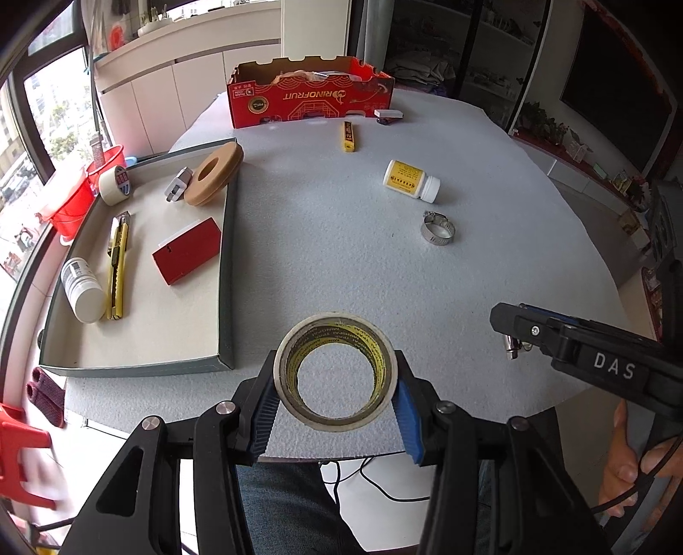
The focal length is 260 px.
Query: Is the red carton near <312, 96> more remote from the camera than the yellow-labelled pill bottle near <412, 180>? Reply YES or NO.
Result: YES.
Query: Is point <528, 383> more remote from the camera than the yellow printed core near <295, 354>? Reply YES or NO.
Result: YES.
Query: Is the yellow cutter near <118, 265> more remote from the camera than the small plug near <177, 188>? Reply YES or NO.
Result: NO.
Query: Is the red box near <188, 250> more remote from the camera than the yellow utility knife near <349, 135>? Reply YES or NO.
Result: NO.
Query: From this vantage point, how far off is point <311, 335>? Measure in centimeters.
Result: About 10.9 cm.
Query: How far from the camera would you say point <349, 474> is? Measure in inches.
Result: About 23.3 in.
